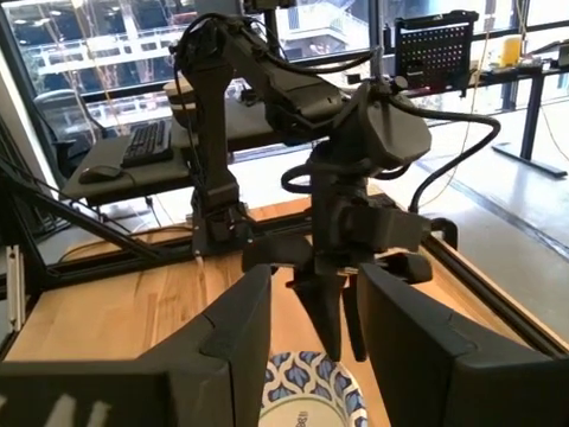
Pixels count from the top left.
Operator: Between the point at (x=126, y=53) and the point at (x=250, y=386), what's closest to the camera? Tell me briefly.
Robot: the point at (x=250, y=386)
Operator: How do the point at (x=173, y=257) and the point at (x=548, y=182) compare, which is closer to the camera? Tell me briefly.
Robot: The point at (x=173, y=257) is the nearer one.
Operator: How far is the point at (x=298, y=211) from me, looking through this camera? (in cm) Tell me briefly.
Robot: The depth is 87.8 centimetres.
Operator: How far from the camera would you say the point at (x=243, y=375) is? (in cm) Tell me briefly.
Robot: Roughly 6.7 centimetres.
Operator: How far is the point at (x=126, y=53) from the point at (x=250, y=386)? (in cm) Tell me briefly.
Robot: I get 370.4 centimetres.
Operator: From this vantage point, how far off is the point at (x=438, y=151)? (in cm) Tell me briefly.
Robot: 341.6 centimetres.
